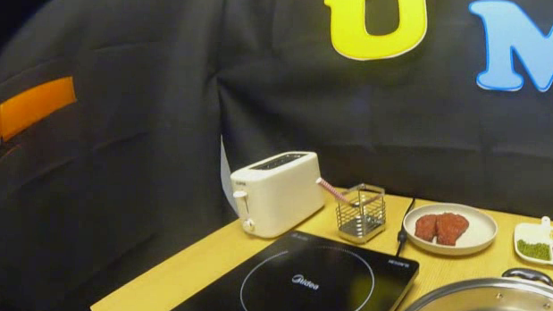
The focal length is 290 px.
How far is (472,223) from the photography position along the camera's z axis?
1.730 ft

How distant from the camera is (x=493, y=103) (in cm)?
55.3

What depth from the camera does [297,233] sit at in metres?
0.534

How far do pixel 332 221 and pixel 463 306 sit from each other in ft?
1.416

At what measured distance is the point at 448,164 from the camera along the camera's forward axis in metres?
0.661

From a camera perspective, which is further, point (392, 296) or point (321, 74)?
point (321, 74)

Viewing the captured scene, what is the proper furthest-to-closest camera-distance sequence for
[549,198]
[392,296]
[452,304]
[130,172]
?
[130,172] > [549,198] > [392,296] > [452,304]

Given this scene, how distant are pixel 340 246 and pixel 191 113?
2.930 ft

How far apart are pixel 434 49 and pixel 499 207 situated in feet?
1.687

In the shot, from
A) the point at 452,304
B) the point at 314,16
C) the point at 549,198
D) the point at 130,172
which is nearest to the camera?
the point at 452,304

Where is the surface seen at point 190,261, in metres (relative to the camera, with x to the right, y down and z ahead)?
(-0.198, 0.238, 0.566)

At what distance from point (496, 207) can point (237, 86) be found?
98.2cm

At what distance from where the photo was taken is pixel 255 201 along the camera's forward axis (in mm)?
597

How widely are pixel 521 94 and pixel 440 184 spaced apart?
364 mm

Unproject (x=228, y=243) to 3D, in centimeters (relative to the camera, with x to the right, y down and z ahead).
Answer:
(-11.7, 21.7, 62.6)

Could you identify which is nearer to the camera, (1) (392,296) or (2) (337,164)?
(1) (392,296)

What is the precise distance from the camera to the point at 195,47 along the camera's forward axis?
109.7 centimetres

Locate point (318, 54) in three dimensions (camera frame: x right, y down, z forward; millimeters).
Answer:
(104, -360, 848)

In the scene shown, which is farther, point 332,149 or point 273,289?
point 332,149

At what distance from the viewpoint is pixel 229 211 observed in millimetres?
1236

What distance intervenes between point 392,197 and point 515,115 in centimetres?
43.7

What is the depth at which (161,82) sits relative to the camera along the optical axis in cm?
105.5

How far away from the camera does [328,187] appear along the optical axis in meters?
0.560
